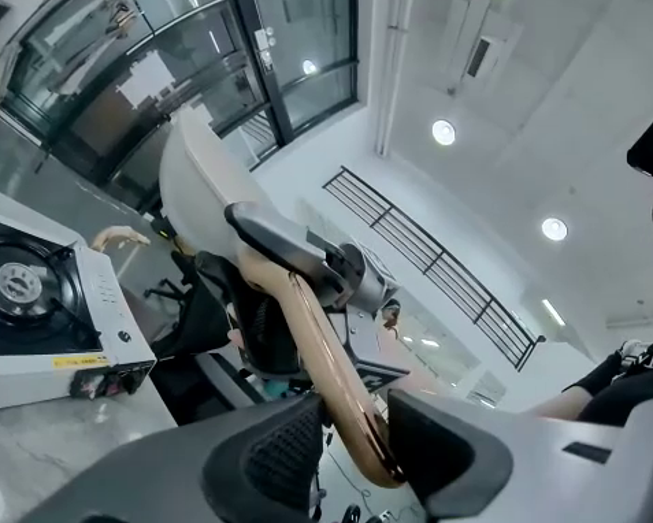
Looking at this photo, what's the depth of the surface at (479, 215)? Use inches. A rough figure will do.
Looks like 159 in.
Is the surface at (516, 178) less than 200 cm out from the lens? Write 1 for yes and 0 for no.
0
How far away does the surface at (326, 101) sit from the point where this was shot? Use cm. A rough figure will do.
Depth: 344 cm.
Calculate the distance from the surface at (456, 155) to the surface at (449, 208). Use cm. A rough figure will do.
That's roughly 116 cm.
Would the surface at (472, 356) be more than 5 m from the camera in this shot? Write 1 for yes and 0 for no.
0
